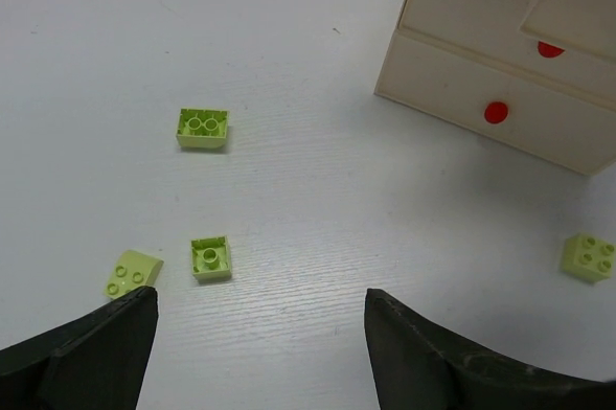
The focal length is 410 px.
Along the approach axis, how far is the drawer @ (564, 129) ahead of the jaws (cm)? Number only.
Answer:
22.9
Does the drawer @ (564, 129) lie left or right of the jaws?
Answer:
right
